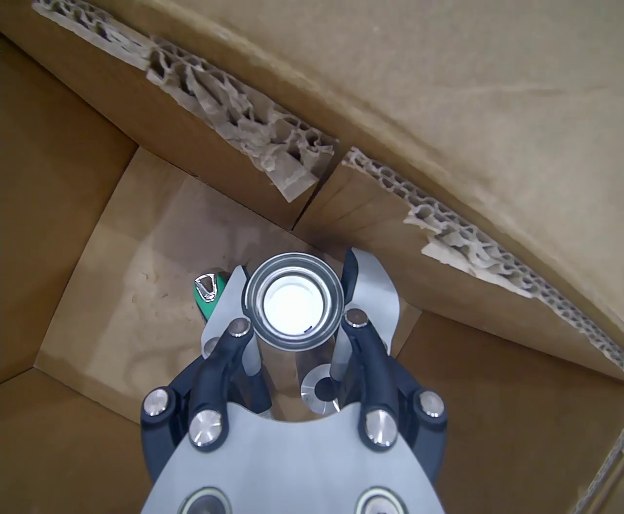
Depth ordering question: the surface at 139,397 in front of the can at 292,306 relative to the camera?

no

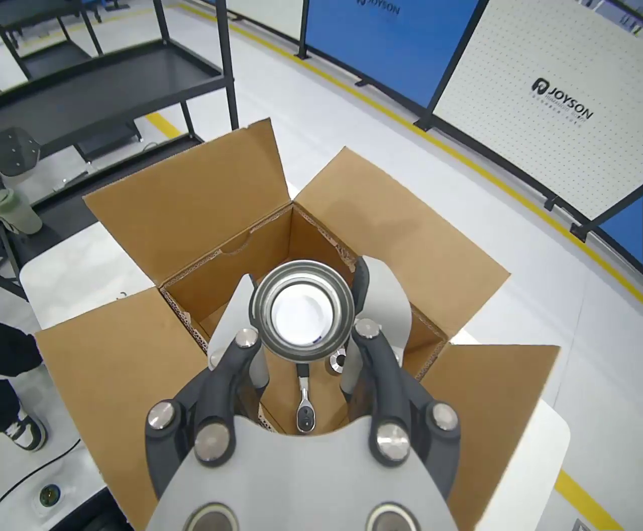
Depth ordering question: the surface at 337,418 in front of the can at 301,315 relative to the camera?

no

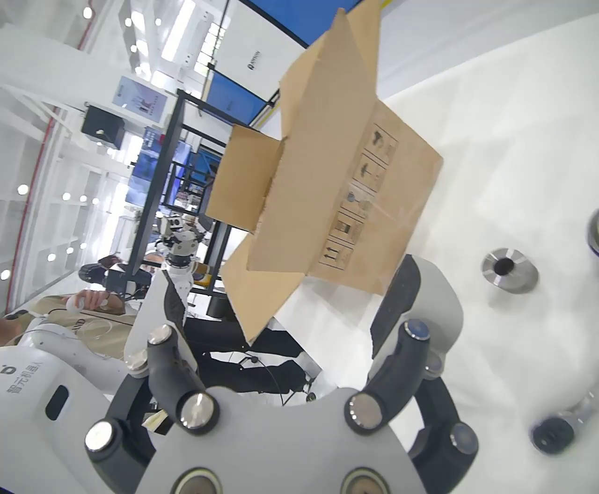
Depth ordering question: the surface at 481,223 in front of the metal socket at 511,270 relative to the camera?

no

